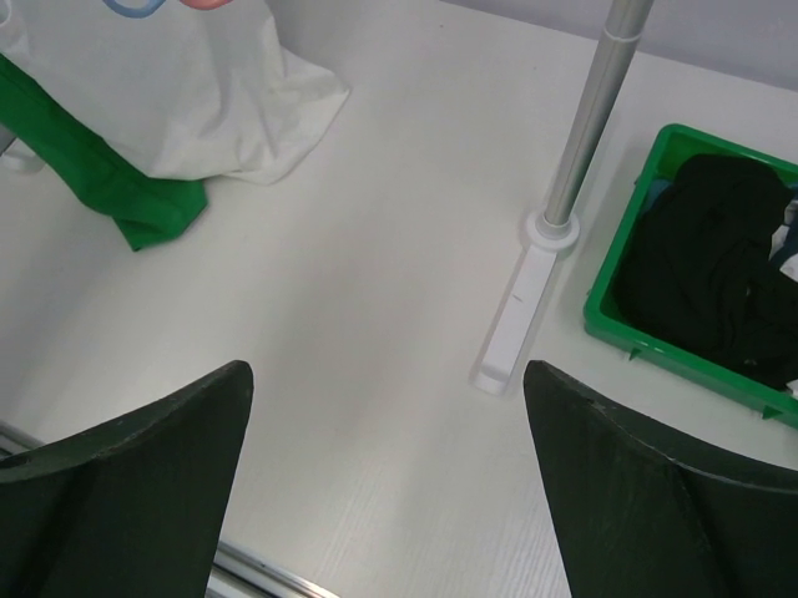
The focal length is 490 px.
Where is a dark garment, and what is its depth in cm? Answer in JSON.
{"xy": [696, 283], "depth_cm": 41.0}
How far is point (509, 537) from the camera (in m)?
0.42
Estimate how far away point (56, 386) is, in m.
0.49
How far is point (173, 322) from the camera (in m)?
0.51
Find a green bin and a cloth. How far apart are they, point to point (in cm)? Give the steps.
Green bin: at (680, 142), depth ≈ 50.6 cm
Cloth: at (195, 94), depth ≈ 53.2 cm
Difference in the image plane ≈ 52.1 cm
Depth difference = 53.2 - 50.6 = 2.6 cm
Total distance = sqrt(difference in the image plane^2 + depth difference^2) = sqrt(52.1^2 + 2.6^2) = 52.2 cm
